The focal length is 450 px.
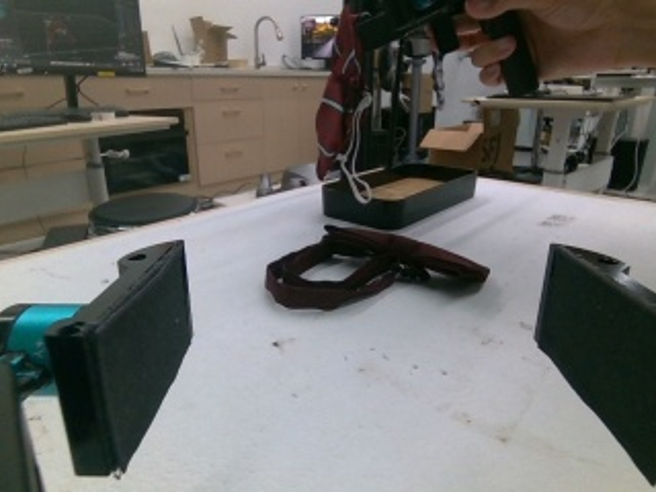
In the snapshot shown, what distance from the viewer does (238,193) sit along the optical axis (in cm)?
317.8

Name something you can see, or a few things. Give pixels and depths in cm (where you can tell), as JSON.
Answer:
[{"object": "dark red bow tie", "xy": [367, 271]}, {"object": "black tray", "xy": [398, 206], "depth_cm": 42.2}]

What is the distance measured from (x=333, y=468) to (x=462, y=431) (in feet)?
0.187

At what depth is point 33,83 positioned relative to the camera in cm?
210.1

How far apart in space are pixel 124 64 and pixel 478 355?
1.968 m

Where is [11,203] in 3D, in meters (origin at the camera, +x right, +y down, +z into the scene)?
(-1.200, -0.159, 1.651)

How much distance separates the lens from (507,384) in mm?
213

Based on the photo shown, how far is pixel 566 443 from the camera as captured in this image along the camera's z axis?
179 mm

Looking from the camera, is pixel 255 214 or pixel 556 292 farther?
pixel 255 214

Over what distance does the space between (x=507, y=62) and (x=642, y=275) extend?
193mm

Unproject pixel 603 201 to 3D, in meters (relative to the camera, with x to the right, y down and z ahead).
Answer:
(0.329, -0.053, 0.535)

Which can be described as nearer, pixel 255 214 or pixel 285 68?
pixel 255 214

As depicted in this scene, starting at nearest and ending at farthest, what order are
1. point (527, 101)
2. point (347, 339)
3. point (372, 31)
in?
point (347, 339)
point (372, 31)
point (527, 101)

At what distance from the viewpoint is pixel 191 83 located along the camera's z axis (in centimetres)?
277.0

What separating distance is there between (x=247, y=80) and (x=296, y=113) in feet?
1.660

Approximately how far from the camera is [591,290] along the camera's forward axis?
80 millimetres

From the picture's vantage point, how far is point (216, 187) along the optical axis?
10.127 feet

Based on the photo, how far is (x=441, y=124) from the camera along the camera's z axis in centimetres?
376.5
